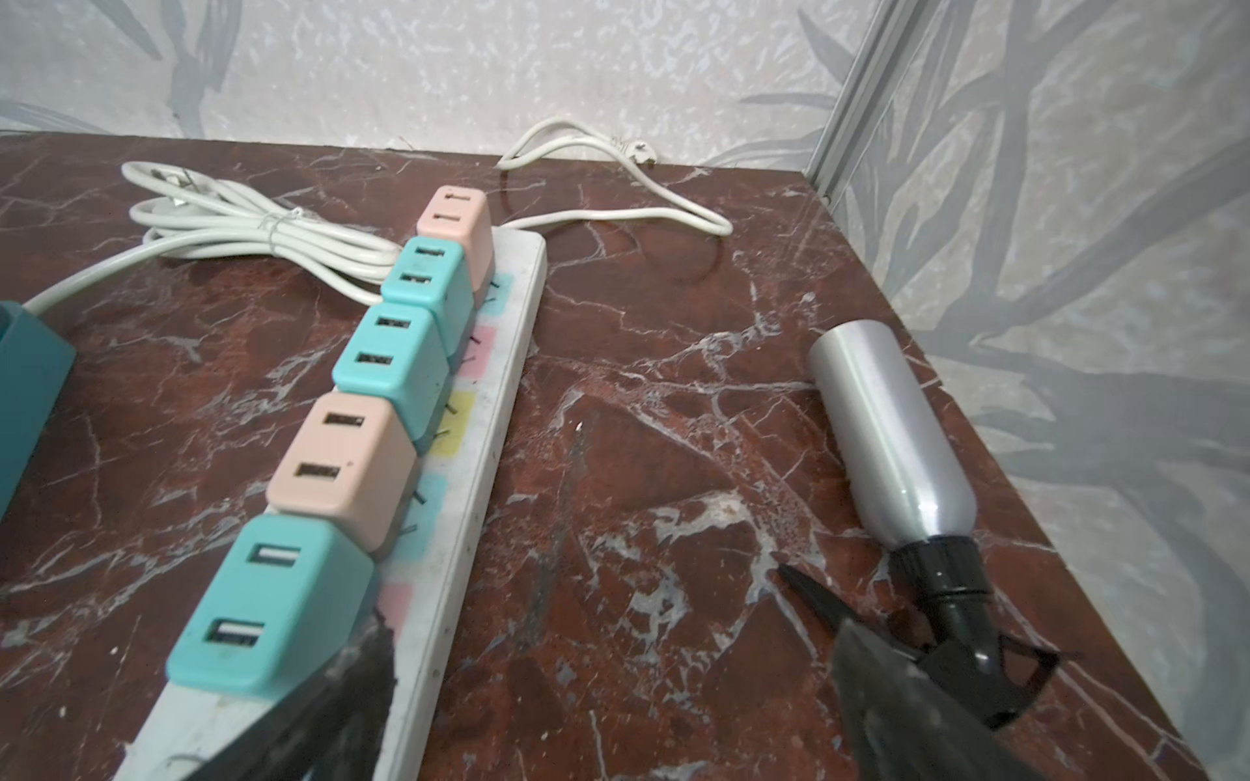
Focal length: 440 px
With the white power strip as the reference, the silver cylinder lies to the right in the picture.
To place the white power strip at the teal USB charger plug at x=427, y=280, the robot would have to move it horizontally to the right in the image.
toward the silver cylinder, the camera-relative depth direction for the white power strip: farther
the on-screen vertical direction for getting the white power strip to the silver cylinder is up
